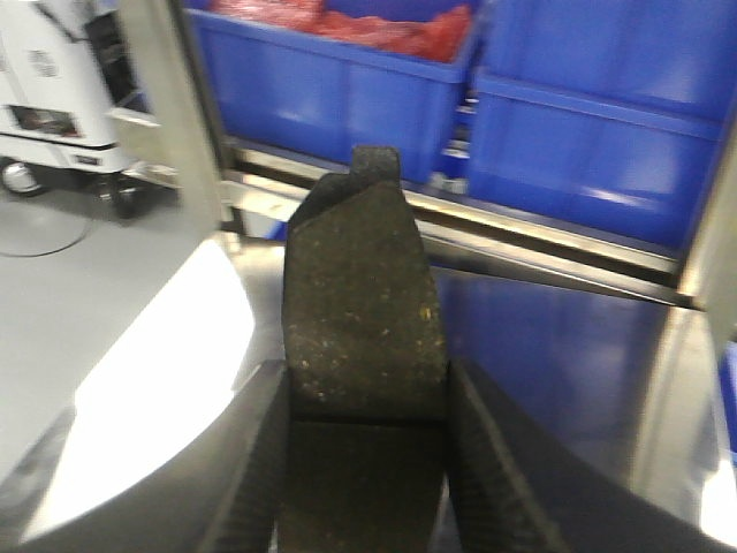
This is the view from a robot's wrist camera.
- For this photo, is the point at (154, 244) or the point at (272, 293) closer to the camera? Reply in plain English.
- Pretty sure it's the point at (272, 293).
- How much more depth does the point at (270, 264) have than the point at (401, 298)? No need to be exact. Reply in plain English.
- The point at (270, 264) is farther by 24 in.
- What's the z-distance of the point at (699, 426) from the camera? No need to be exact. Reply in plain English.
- 21 in.
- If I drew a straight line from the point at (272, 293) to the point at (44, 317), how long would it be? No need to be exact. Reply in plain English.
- Roughly 62 in in a straight line.
